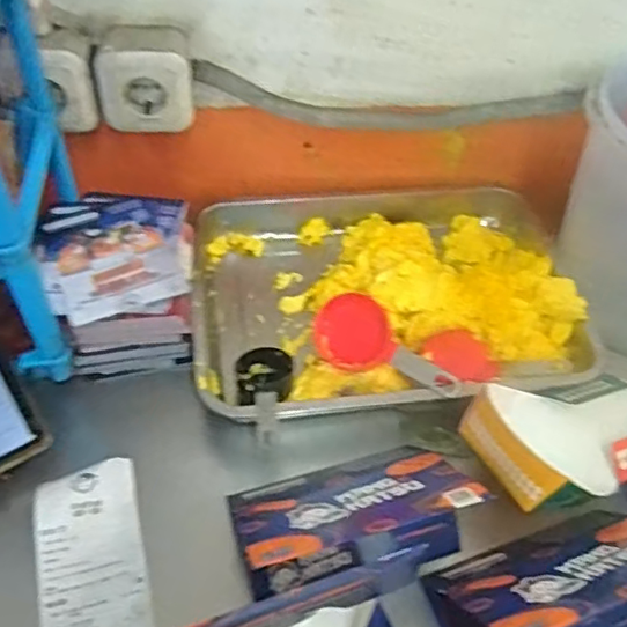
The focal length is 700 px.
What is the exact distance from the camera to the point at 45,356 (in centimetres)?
62.8

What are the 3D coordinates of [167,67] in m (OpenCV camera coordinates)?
(-0.133, -0.224, 0.658)

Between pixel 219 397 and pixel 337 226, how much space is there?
288mm

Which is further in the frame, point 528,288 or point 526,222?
point 526,222

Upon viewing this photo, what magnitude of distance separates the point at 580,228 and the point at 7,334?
581mm

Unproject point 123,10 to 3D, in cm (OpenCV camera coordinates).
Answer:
(-17.1, -27.4, 65.6)

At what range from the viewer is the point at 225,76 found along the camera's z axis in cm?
68.3

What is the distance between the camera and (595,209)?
0.679 m

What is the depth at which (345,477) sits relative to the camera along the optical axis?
0.577m

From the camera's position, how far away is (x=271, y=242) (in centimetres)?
82.1

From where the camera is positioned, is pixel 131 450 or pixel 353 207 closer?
pixel 131 450

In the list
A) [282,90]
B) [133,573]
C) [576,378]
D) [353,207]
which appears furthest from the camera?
[353,207]

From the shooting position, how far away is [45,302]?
23.70 inches

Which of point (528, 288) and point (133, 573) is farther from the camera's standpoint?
point (528, 288)

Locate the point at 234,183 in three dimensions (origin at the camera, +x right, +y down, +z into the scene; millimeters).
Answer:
(-88, -145, 797)

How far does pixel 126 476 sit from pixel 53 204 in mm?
282

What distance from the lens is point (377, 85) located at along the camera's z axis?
0.725 meters

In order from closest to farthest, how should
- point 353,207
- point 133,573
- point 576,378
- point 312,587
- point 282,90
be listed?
point 312,587 < point 133,573 < point 576,378 < point 282,90 < point 353,207

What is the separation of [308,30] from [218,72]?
0.096 metres

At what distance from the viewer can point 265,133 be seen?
0.769m

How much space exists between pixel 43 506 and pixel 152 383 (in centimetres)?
15.8

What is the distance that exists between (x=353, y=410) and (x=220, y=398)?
0.408 feet

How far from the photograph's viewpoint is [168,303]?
2.123 ft
